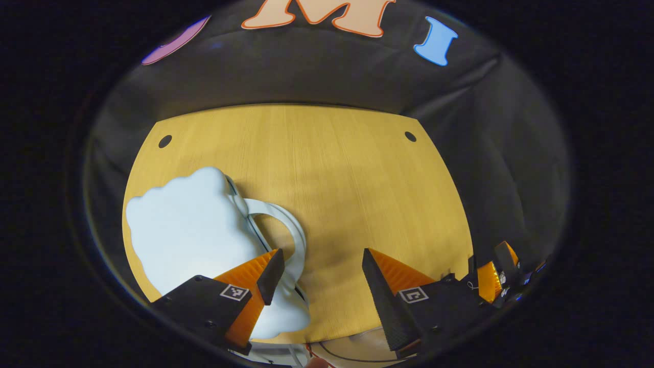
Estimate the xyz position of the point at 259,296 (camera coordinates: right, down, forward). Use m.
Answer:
(-0.043, 0.078, 0.075)

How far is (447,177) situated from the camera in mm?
432

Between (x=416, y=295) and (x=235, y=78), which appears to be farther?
(x=235, y=78)

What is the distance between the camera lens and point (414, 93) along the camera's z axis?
0.40 m

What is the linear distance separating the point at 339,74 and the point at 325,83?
0.162ft

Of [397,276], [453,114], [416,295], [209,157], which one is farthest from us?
[453,114]

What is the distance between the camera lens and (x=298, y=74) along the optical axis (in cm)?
31.2

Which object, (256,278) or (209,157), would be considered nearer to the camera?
(256,278)

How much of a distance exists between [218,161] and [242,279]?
0.27m

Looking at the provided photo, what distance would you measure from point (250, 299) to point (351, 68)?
0.50m

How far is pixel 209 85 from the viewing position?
0.26 meters

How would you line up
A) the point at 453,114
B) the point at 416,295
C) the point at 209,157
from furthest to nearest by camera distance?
the point at 453,114, the point at 209,157, the point at 416,295

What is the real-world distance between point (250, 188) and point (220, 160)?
94 millimetres

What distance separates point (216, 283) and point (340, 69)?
485 mm

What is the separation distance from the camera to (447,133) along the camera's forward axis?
48.8 cm

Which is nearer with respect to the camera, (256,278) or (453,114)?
(256,278)

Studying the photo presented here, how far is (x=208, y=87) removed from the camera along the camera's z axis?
0.27 meters

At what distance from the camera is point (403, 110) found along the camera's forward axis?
0.49 m

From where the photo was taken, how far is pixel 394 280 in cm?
8.3

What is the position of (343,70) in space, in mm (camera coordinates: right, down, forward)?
(43, -339, 314)

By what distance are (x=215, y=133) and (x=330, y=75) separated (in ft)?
1.06

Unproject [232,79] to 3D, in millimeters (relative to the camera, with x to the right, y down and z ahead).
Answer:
(-236, -307, 271)

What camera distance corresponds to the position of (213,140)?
28.1 cm
